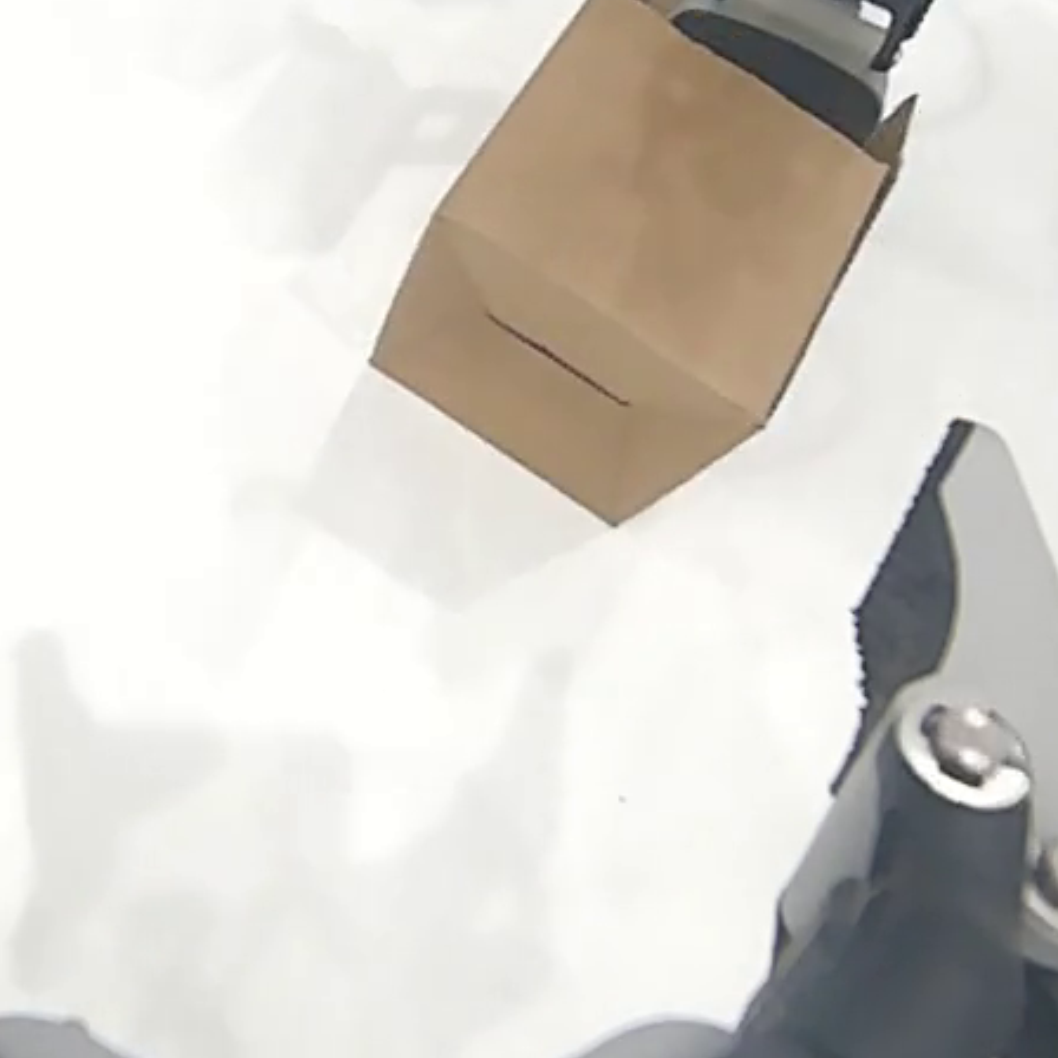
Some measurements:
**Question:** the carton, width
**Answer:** Looks like 81 mm.

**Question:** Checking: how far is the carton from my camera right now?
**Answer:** The depth is 238 mm.

